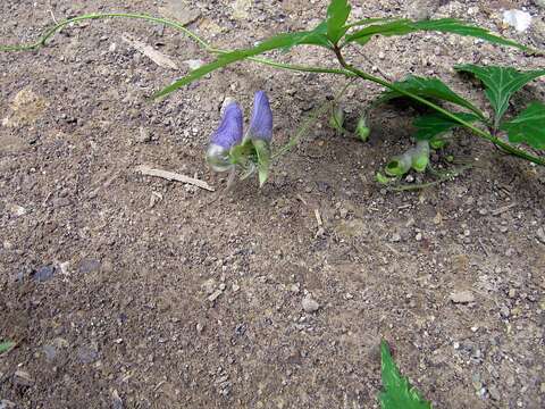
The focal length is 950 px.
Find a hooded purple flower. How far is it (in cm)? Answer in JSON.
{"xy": [225, 138], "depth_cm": 40.2}
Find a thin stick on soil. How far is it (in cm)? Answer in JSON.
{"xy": [173, 176], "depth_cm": 41.5}
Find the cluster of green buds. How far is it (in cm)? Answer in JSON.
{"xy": [407, 163], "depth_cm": 40.8}
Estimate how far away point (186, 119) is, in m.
0.437
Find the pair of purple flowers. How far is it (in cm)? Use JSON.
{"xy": [236, 132], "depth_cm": 40.3}
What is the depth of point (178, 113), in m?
0.439
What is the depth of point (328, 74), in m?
0.455
